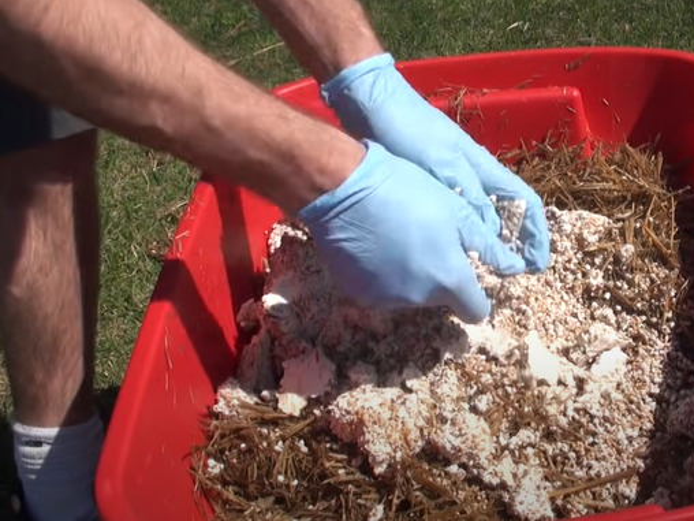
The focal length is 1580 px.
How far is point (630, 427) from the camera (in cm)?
108.2
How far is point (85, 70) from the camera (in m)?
0.882
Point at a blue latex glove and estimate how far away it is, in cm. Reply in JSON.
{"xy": [435, 147], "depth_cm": 112.3}
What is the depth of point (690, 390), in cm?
110.3
